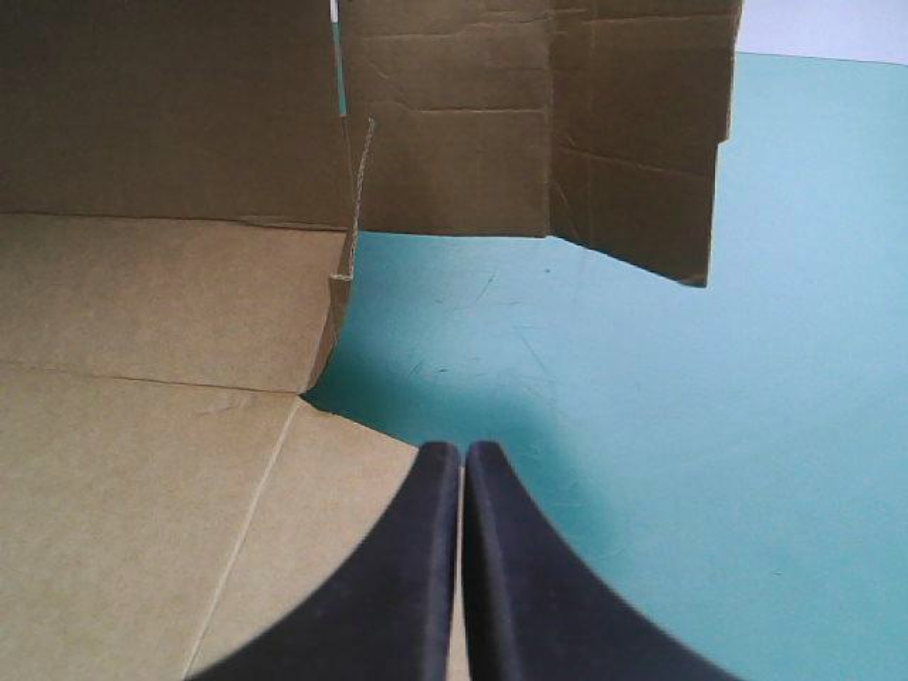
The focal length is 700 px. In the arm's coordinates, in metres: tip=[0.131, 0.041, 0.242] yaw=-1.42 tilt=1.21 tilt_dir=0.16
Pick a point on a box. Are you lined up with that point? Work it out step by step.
Box: pixel (144, 399)
Spot straight below the gripper: below the picture
Offset right in the picture ≈ -0.154 m
Offset up in the picture ≈ 0.154 m
Picture right, in the arm's axes = (cos(yaw), sin(yaw)) = (cos(-1.42), sin(-1.42)) = (0.150, -0.989)
Picture up, in the arm's axes = (-sin(yaw), cos(yaw)) = (0.989, 0.150)
Move = offset right × picture right + offset up × picture up = -0.154 × (0.150, -0.989) + 0.154 × (0.989, 0.150) = (0.129, 0.175) m
New position = tip + move = (0.131, 0.041) + (0.129, 0.175) = (0.260, 0.216) m
Length of the move = √(0.129² + 0.175²) = 0.217 m
Lined up (within 0.02 m)? 0.217 ≥ 0.02, so no
